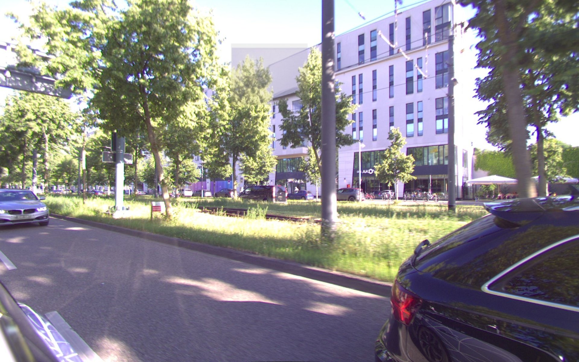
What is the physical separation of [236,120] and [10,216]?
18.0m

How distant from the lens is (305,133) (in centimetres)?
1940

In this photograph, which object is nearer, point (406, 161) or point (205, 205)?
point (205, 205)

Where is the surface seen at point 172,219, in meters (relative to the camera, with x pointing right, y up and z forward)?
(-3.90, -1.34, 10.44)

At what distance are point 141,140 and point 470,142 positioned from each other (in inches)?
1824

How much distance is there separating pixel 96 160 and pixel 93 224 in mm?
41446

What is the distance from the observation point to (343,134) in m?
17.6

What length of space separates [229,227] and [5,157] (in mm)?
43974

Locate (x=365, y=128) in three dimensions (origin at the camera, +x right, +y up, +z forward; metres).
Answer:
(11.97, 7.40, 44.87)

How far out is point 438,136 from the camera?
38192 mm

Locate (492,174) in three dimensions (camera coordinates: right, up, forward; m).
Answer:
(30.42, 0.82, 44.18)

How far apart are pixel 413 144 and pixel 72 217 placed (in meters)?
38.0

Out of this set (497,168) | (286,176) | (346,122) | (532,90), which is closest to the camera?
(532,90)

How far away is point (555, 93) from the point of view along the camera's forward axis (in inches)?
494

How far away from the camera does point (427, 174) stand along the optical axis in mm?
39127

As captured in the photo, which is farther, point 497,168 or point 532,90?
point 497,168

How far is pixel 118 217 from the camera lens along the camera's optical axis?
1320 cm

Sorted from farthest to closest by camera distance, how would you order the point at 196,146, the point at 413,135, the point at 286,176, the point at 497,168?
1. the point at 286,176
2. the point at 497,168
3. the point at 413,135
4. the point at 196,146

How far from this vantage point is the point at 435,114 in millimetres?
38571

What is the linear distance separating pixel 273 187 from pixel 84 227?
1791 inches

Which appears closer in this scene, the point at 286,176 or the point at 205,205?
the point at 205,205

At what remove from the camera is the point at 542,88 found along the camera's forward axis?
3.98 metres

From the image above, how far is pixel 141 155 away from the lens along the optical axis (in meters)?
38.3
